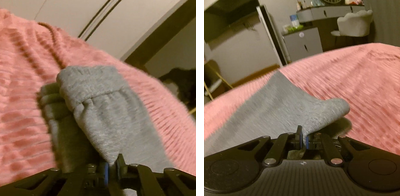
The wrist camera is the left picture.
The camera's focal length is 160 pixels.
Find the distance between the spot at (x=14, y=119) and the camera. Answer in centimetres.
approximately 17.6 centimetres
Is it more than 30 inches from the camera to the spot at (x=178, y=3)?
yes
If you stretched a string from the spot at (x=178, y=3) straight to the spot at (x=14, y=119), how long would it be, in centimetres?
approximately 150.9 centimetres
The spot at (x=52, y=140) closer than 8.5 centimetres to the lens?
no
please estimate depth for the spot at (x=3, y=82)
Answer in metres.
approximately 0.190 metres
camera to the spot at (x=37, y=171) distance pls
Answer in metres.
approximately 0.153 metres
